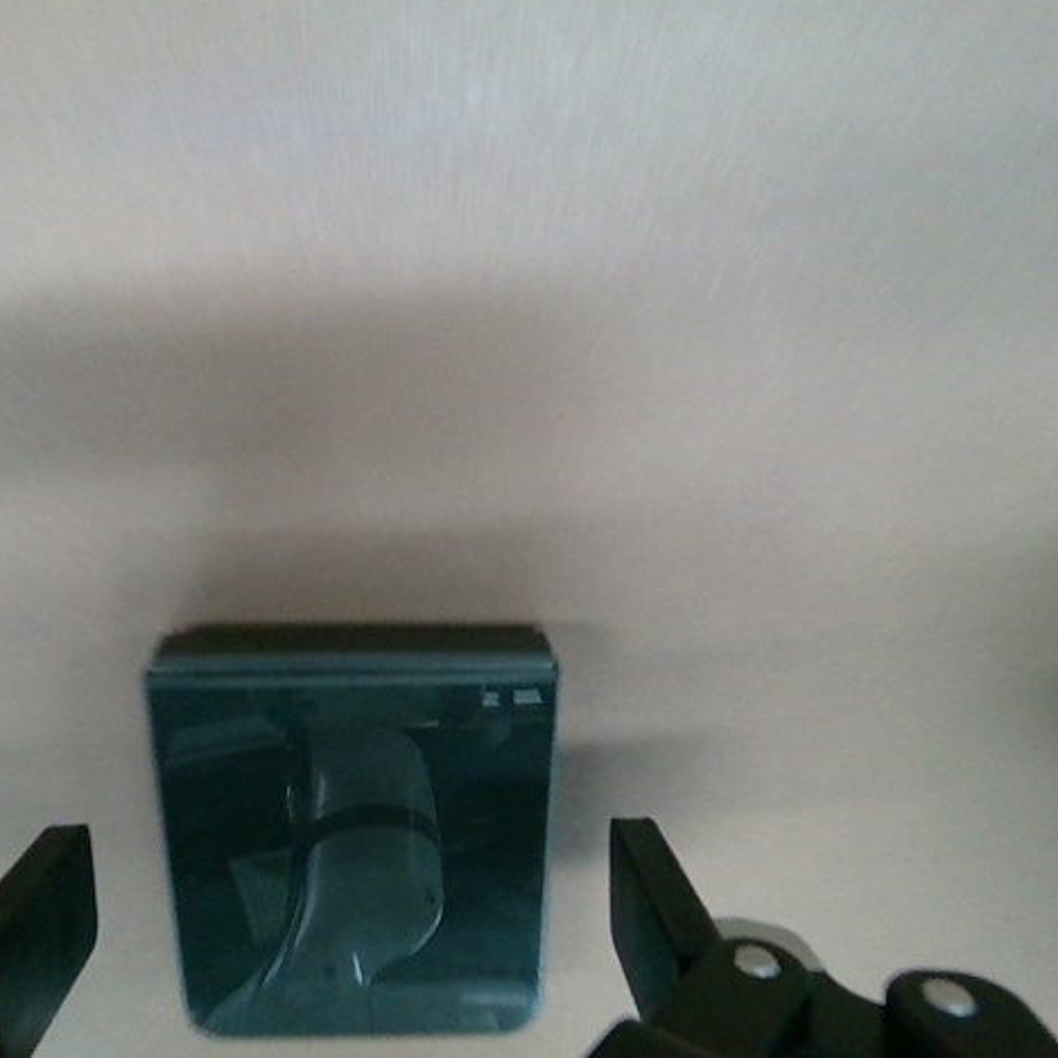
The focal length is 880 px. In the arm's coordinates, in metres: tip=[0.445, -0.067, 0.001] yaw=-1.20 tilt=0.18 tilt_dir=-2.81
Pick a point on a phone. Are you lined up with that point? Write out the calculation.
Phone: at (349, 744)
Where the gripper would land: (352, 837)
Gap right in the picture ≈ 0.001 m
Gap up in the picture ≈ 0.024 m
Picture right, in the arm's axes = (cos(yaw), sin(yaw)) = (cos(-1.20), sin(-1.20)) = (0.362, -0.932)
Picture up, in the arm's axes = (-sin(yaw), cos(yaw)) = (0.932, 0.362)
Move = gap right · picture right + gap up · picture up = 0.001 · (0.362, -0.932) + 0.024 · (0.932, 0.362) = (0.023, 0.008) m
New position = tip + move = (0.445, -0.067) + (0.023, 0.008) = (0.468, -0.059) m
Distance to move = √(0.023² + 0.008²) = 0.024 m
Lined up (within 0.02 m)? 0.024 ≥ 0.02, so no
